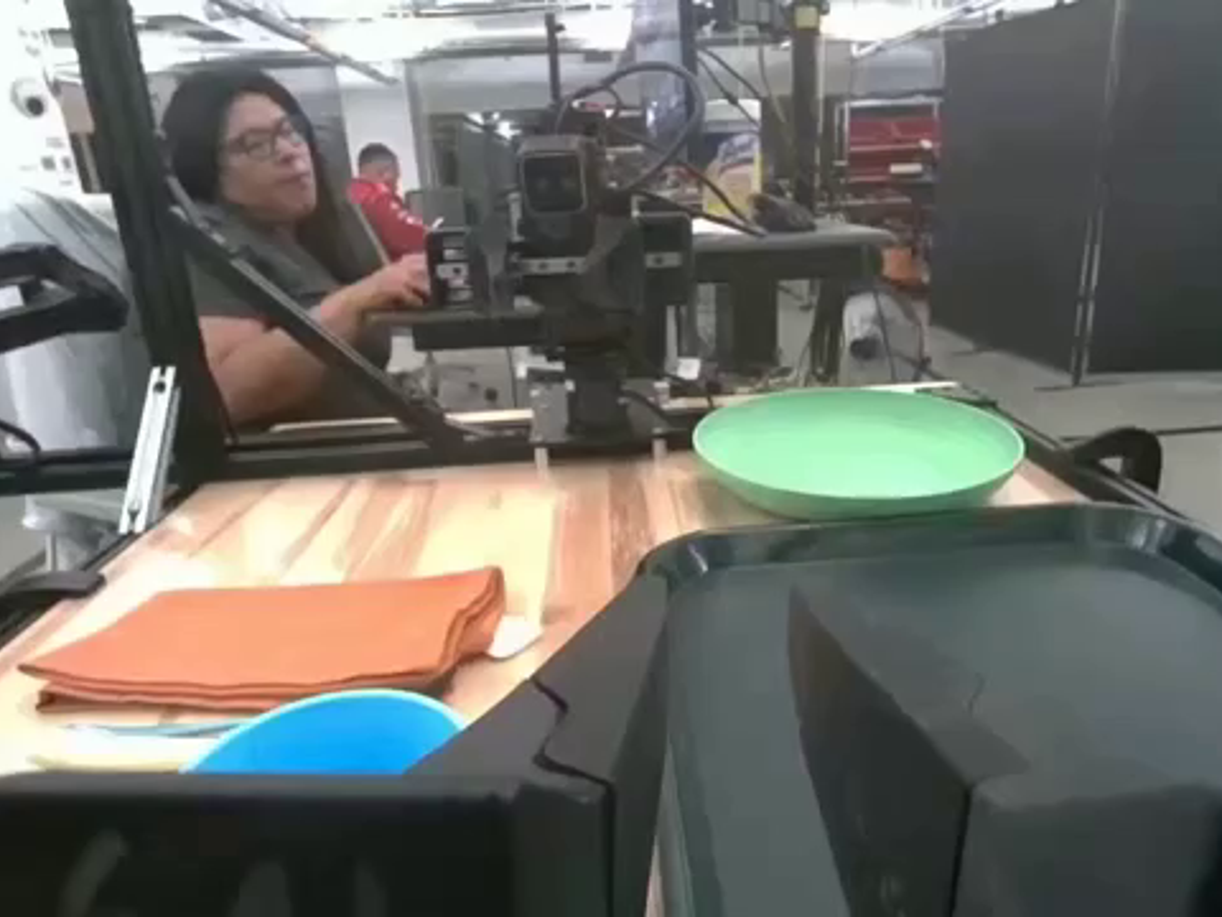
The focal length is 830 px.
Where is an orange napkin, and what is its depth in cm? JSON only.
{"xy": [215, 648], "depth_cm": 45.0}
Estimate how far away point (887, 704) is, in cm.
7.2
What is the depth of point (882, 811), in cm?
7.5
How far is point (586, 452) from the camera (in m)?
0.760
